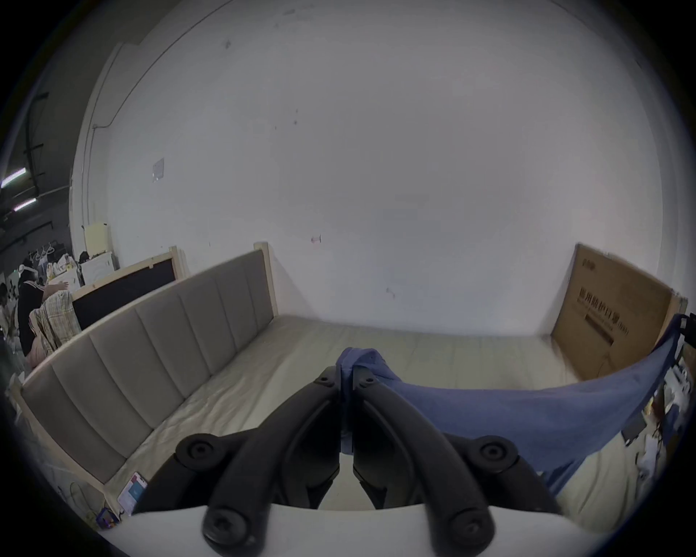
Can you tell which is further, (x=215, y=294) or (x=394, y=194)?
(x=394, y=194)

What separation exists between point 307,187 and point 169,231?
1.179 meters

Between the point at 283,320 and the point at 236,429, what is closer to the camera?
the point at 236,429

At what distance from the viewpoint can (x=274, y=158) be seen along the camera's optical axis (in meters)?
0.791

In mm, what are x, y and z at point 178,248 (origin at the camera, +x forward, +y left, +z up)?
(1127, 1208, 217)

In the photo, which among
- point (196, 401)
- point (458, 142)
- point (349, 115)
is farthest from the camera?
point (349, 115)

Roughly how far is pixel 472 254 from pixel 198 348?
107.0 cm

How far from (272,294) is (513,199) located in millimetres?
1185

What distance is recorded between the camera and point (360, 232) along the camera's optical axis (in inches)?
32.36

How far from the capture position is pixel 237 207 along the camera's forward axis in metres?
0.915

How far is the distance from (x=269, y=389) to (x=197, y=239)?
3.417 feet

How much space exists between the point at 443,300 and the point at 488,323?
26.5 centimetres

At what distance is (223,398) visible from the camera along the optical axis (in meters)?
0.507

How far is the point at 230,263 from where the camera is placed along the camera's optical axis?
718mm

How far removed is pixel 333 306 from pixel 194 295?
0.606m

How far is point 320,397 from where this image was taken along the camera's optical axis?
0.077 metres

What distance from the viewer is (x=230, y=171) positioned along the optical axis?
0.858 m

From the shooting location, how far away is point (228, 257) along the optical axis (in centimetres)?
103.4

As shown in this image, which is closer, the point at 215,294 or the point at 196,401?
the point at 196,401

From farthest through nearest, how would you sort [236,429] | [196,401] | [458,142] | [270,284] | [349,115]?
[270,284], [349,115], [458,142], [196,401], [236,429]

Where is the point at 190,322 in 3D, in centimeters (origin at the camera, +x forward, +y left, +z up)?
(52.3, 50.2, -13.7)

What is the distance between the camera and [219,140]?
0.809m

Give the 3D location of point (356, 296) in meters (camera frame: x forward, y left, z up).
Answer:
(0.922, -0.035, -0.075)
